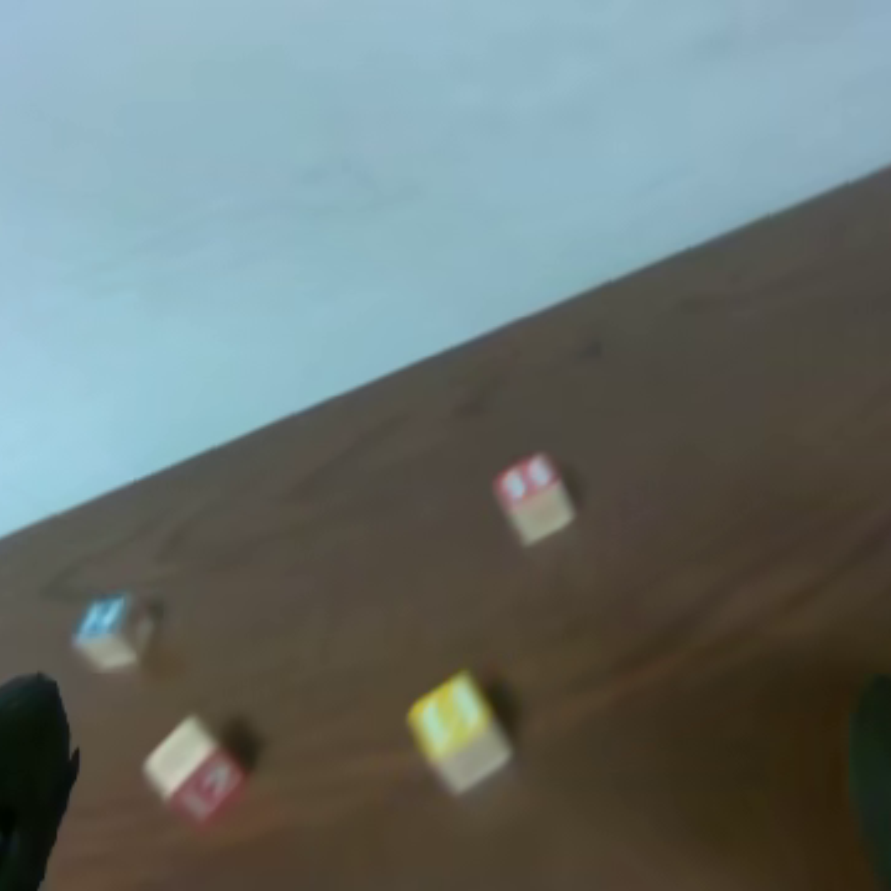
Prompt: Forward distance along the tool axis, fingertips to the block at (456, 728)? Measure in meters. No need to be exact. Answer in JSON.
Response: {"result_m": 0.19}

